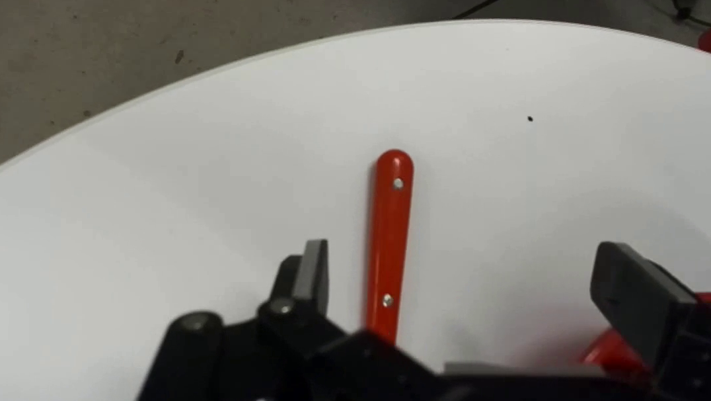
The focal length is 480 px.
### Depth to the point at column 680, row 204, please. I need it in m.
Somewhere near 0.258 m.

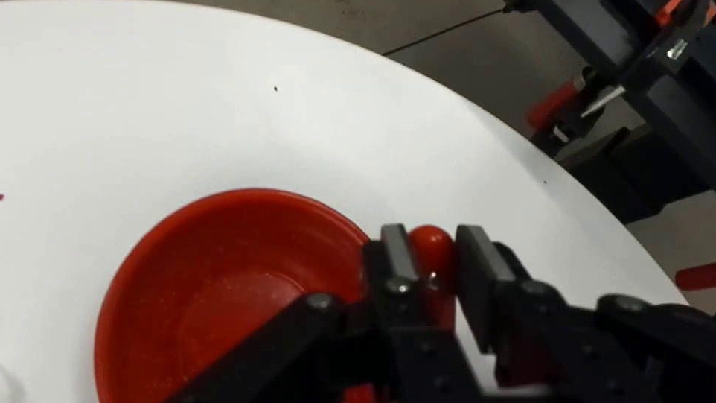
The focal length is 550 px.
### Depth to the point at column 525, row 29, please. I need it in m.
Somewhere near 1.402 m.

